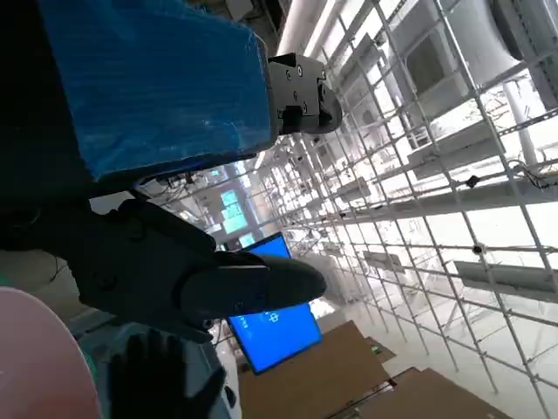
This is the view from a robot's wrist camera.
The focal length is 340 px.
| z offset the spot at x=418, y=307 from the pink bowl at x=35, y=367 (m) | 4.20 |
| the spot at x=471, y=136 vs the spot at x=500, y=17 farther | spot at x=471, y=136 |
| 3D distance between the spot at x=456, y=215 and the pink bowl at x=35, y=367 (m) | 3.67 |
| the spot at x=431, y=393 depth estimate (m) | 3.35 |
| distance from camera to the spot at x=450, y=318 (m) | 3.92 |
| the spot at x=456, y=215 distance to camera (m) | 3.40 |
